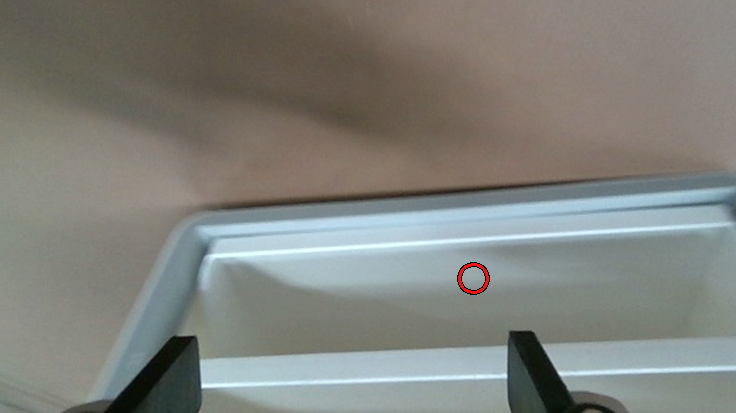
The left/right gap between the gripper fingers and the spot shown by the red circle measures 2.0 in to the right.
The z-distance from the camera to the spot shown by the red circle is 9.8 in.
